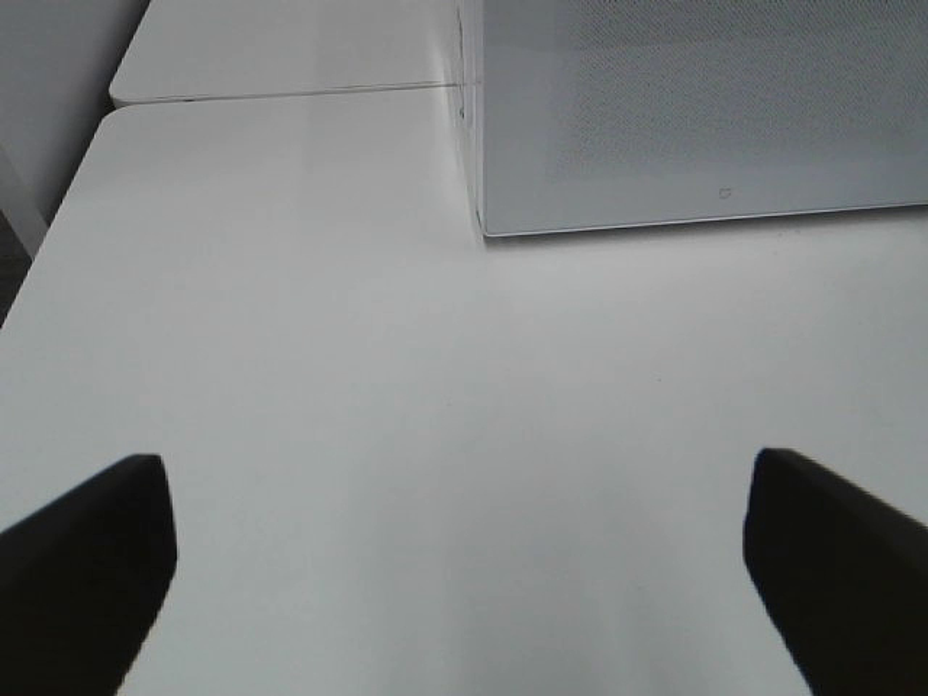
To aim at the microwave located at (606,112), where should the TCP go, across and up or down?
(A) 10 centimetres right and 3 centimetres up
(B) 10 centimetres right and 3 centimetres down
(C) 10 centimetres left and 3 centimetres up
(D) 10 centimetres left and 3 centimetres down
A

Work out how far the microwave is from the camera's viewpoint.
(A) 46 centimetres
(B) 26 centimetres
A

